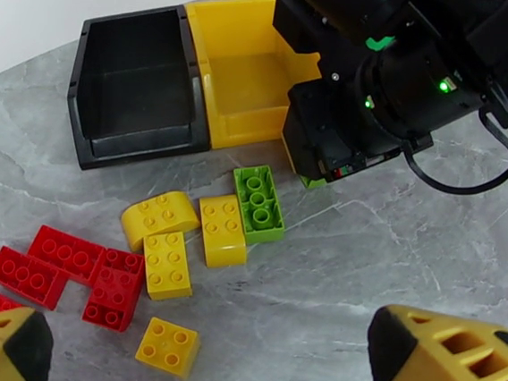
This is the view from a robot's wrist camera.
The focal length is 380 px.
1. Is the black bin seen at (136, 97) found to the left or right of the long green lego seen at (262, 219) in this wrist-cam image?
left
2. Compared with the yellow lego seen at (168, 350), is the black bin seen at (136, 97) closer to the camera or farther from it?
farther
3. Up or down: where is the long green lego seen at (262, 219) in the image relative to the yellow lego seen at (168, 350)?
up
